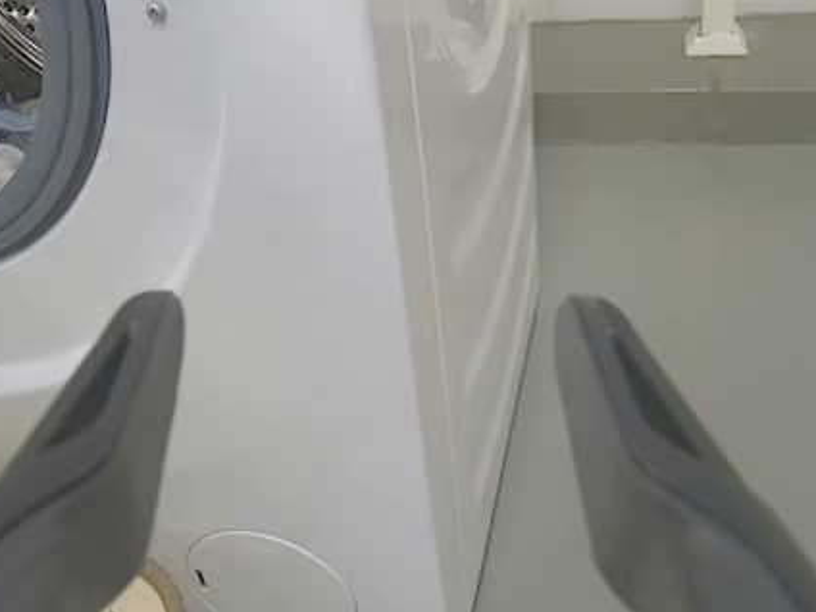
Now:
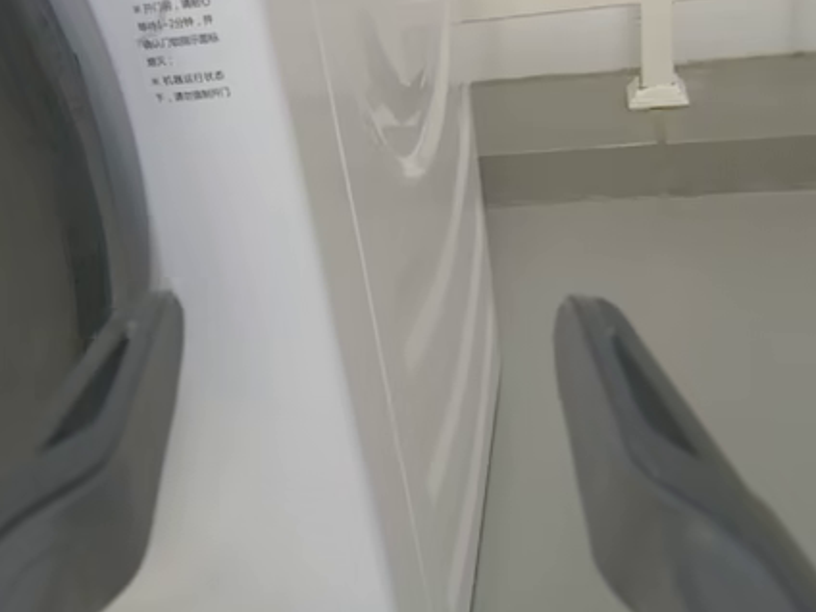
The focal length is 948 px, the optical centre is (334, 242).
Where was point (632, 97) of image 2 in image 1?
[689, 43]
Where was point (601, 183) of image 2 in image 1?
[652, 128]
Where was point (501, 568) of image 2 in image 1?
[525, 477]
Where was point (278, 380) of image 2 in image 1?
[336, 256]
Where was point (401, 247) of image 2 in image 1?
[456, 152]
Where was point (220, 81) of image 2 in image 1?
out of view
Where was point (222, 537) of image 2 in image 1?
[272, 406]
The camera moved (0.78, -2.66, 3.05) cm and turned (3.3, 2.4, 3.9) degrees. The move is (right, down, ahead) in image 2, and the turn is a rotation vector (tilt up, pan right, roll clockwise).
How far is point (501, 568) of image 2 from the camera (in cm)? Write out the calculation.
Match in image 1: (525, 477)
Lens distortion: small
With the camera's turn undone = (525, 477) rotated by (-3.3, -2.4, -3.9) degrees = (504, 521)
Parallax in y = 521 - 568 = -47 px
Pixels from centre = 521 - 242 = 279 px
Depth = (focal length · move down - pixels from centre · move ahead) / parallax = (948 · (-2.66) - 279 · 3.05) / (-47) = (-2521.68 - 850.95) / (-47) = -3372.63 / (-47) = 71.8 cm
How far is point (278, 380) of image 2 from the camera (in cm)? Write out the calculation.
Match in image 1: (336, 256)
Lens distortion: small
With the camera's turn undone = (336, 256) rotated by (-3.3, -2.4, -3.9) degrees = (299, 312)
Parallax in y = 312 - 380 = -68 px
Pixels from centre = 312 - 242 = 70 px
Depth = (focal length · move down - pixels from centre · move ahead) / parallax = (948 · (-2.66) - 70 · 3.05) / (-68) = (-2521.68 - 213.5) / (-68) = -2735.18 / (-68) = 40.2 cm
